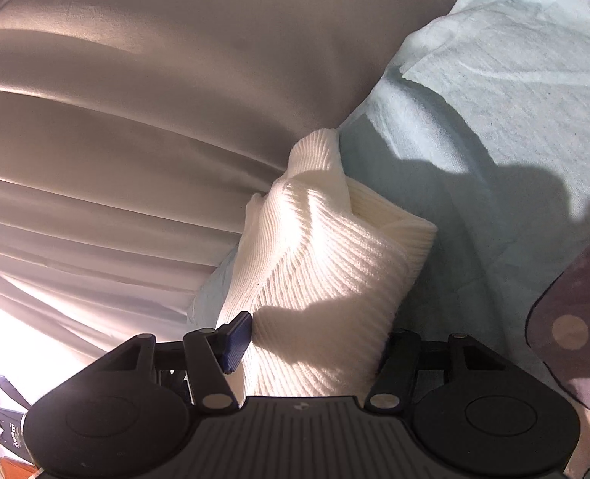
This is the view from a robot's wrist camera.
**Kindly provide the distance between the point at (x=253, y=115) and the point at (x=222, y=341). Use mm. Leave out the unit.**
272

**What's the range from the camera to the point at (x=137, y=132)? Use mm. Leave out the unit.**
297

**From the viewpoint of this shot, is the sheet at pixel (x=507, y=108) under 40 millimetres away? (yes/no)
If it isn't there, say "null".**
no

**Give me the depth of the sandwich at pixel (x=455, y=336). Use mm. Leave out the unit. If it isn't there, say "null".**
null

